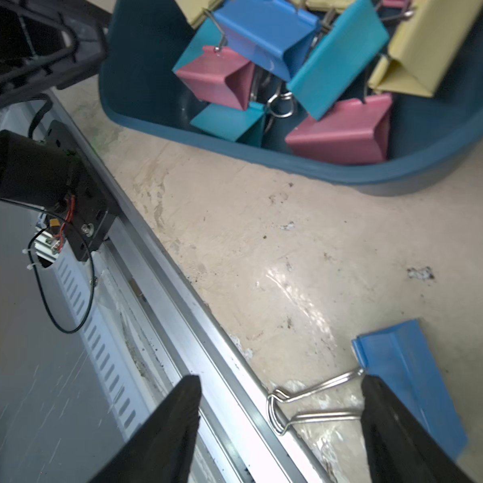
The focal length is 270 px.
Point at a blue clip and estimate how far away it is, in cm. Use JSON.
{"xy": [342, 54], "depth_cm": 13.5}
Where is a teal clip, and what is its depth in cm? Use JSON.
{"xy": [238, 126], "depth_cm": 18.0}
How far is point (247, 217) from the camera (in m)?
0.194
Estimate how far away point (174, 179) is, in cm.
24.0
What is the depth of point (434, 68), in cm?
11.4
